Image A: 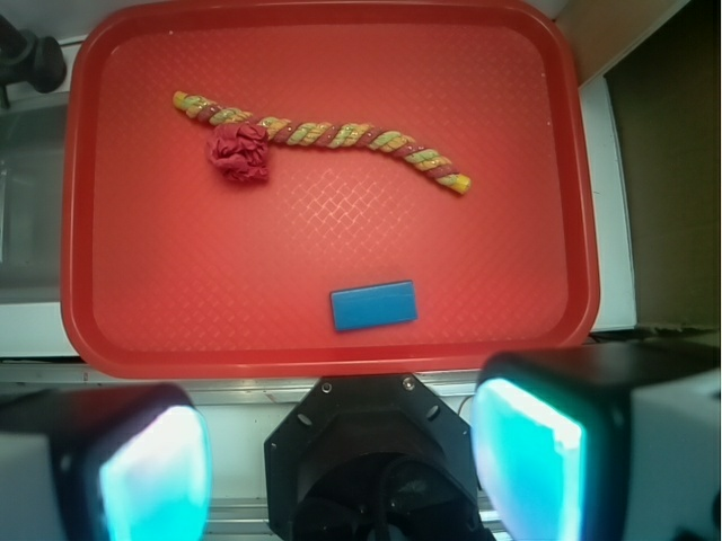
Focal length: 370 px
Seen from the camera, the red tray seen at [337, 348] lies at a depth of 284 millimetres.
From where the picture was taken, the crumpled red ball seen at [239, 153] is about 258 millimetres away.
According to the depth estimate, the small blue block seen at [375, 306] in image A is 276 millimetres from the camera.
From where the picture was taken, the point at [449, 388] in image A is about 285 millimetres away.
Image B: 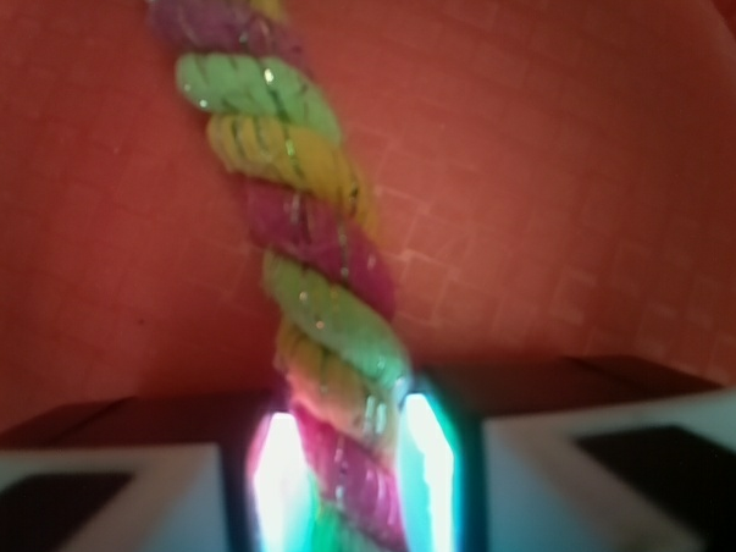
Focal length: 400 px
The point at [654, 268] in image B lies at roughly 71 millimetres from the camera.
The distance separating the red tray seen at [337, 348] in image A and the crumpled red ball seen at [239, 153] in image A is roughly 159 millimetres.
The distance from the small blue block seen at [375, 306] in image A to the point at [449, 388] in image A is 88 millimetres.
